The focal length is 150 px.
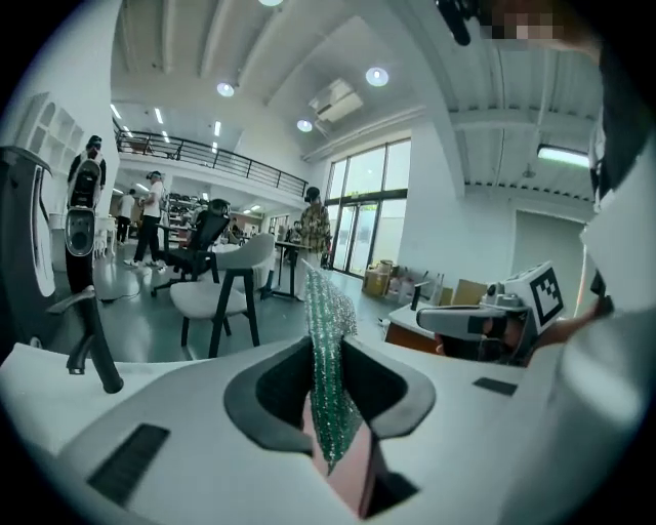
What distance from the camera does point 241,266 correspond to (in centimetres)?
89.6

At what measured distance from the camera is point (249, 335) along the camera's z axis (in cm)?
106.8

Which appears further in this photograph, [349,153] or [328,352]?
[349,153]

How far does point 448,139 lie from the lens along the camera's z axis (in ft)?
4.155

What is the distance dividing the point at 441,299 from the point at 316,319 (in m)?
3.570

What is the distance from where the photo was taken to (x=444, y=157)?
2627 millimetres

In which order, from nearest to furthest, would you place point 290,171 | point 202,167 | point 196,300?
point 196,300 < point 202,167 < point 290,171

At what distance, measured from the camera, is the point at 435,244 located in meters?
2.880

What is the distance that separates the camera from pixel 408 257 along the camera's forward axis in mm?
3301

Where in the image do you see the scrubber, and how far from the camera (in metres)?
(328, 369), 0.084 metres

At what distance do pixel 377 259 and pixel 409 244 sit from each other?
109.9 centimetres

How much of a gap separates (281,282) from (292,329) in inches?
56.68

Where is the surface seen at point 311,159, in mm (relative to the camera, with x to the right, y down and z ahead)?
(-630, -4304, 5806)

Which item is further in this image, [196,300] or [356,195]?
[356,195]

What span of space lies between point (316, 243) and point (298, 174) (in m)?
5.380

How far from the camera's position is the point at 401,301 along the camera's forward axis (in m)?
2.847

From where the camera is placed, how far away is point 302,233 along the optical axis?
6.574ft

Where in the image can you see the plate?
(354, 477)

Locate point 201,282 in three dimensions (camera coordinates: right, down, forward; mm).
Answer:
(-769, 131, 798)
